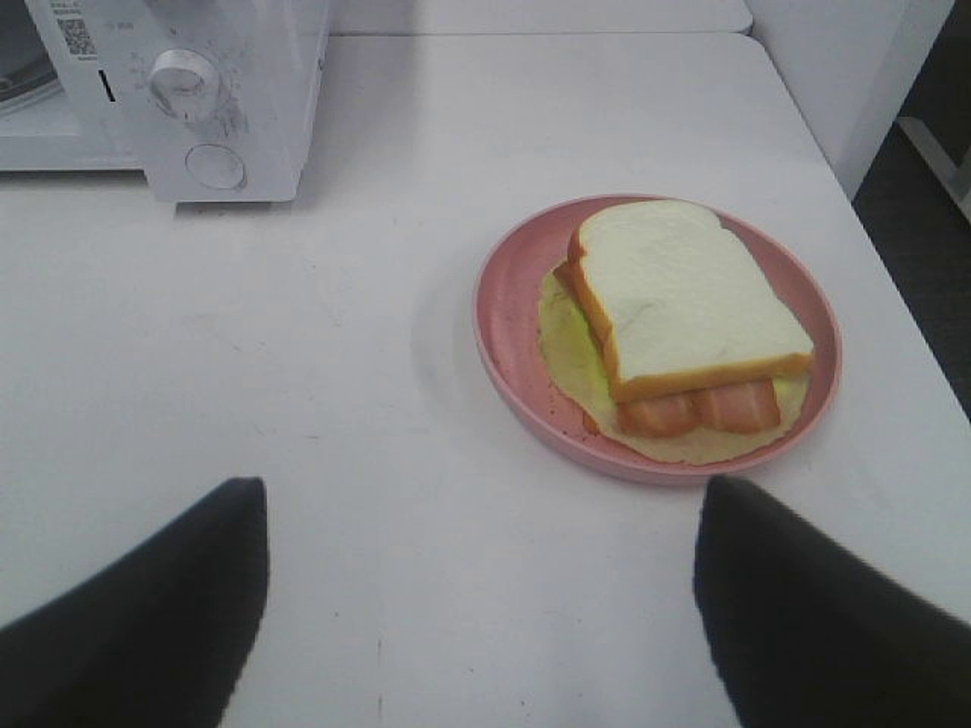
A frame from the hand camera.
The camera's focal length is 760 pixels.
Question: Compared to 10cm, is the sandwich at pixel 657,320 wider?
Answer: yes

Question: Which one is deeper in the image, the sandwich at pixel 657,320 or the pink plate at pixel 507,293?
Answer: the pink plate

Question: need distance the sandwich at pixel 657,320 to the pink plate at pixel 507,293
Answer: approximately 10cm

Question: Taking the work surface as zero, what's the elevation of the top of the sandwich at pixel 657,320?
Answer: approximately 5cm

